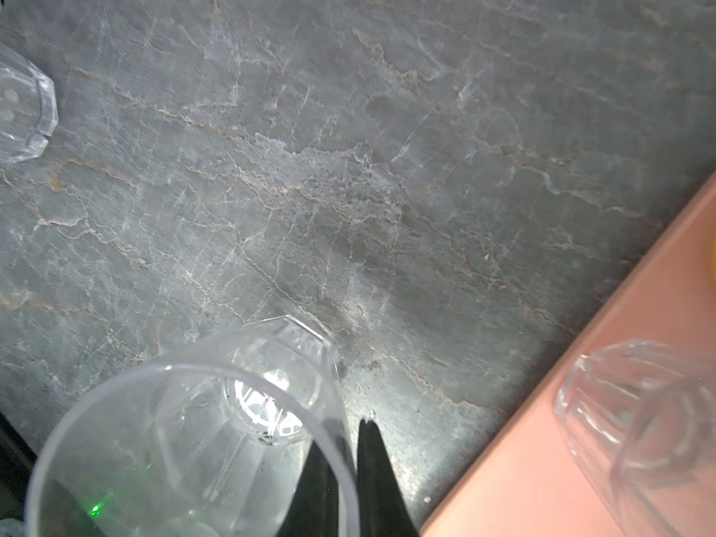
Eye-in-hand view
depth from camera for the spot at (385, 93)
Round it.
0.16m

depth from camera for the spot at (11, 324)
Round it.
0.20m

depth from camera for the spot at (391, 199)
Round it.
0.16m

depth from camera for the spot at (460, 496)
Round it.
0.16m

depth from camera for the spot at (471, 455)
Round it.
0.16m

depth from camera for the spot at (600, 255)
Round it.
0.15m

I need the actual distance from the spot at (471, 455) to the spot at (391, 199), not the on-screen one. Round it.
0.13m

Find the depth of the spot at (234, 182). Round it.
0.18m

